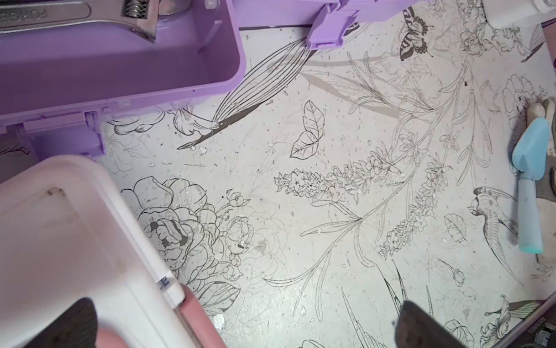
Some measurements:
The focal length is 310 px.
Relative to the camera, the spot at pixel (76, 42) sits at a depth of 234 millimetres.
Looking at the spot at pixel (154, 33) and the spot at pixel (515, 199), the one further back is the spot at pixel (515, 199).
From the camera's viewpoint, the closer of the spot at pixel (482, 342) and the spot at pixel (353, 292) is the spot at pixel (353, 292).
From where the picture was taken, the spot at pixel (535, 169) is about 522 millimetres away.
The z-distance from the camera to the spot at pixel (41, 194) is 121 millimetres.
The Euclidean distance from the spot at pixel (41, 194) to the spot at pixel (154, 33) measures 182 millimetres.
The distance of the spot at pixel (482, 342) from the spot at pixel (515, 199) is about 204 millimetres.
